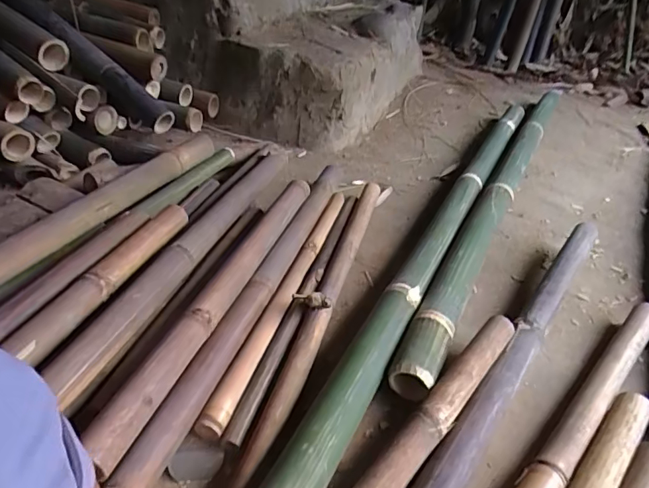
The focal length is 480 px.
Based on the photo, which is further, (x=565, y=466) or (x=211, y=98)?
(x=211, y=98)

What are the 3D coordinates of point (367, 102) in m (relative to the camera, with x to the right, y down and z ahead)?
(0.114, -0.372, 1.263)

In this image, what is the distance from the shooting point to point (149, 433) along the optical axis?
0.566 m

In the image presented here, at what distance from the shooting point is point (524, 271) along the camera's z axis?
94.6 centimetres

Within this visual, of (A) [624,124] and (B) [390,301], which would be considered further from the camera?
(A) [624,124]

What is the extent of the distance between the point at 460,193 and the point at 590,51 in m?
1.217

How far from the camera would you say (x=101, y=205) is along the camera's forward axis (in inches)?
33.87

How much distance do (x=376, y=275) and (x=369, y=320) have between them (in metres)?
0.180

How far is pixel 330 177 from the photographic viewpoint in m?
1.088

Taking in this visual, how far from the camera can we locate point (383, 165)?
1248 mm

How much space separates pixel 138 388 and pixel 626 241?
1016mm

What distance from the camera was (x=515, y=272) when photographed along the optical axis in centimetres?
94.9

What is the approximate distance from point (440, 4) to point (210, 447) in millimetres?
1584

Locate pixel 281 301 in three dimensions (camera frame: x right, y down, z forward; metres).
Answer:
(-0.071, 0.093, 0.781)

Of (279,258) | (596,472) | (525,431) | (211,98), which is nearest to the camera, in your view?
(596,472)

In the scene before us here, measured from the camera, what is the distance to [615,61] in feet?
5.821

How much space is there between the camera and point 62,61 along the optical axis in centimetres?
114.1

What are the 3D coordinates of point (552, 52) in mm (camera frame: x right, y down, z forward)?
(831, -696, 1748)

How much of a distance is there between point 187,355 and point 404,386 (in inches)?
12.02

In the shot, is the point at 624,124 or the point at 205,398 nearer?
the point at 205,398

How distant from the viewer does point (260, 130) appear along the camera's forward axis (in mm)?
1398

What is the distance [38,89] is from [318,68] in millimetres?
610

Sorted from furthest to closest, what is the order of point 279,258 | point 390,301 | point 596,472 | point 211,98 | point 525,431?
point 211,98 > point 279,258 > point 390,301 > point 525,431 > point 596,472
